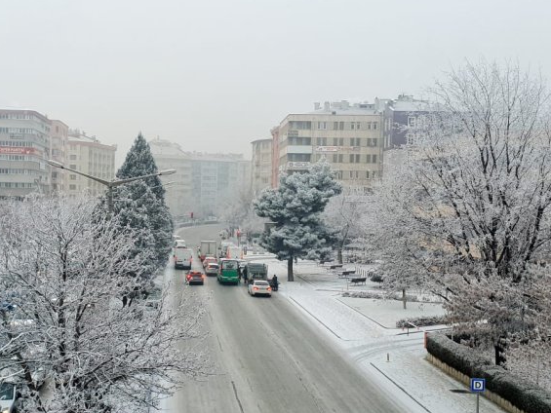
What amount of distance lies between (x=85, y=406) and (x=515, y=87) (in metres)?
18.9

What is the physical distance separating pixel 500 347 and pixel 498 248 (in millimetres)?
3490

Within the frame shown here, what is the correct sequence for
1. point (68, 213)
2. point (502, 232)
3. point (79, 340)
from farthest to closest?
1. point (502, 232)
2. point (68, 213)
3. point (79, 340)

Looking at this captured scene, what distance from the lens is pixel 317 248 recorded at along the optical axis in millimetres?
53480

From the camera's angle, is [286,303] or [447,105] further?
[286,303]

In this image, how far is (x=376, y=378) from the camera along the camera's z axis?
25803mm

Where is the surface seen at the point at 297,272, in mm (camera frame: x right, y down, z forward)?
(1603, 5061, 59706)

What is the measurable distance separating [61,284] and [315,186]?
1624 inches

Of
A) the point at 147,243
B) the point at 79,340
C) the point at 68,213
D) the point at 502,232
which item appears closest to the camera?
the point at 79,340

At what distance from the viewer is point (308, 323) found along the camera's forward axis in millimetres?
36044

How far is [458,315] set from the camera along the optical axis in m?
23.3

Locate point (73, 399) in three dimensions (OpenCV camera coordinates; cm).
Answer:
(-345, 332, 1275)

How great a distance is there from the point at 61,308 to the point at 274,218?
40.9m

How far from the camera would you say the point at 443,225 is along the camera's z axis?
26620 mm

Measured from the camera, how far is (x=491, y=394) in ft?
77.1

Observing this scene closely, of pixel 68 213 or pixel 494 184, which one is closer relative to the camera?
pixel 68 213

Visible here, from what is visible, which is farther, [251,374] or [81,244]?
[251,374]

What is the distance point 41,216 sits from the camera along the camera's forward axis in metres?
18.8

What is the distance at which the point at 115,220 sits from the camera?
19.2 metres

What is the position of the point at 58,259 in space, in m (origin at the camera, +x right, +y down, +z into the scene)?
(-4.24, 1.04, 14.54)

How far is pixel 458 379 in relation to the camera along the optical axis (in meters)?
25.6

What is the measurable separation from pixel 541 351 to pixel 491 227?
5610 millimetres

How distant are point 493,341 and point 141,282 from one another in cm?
1114
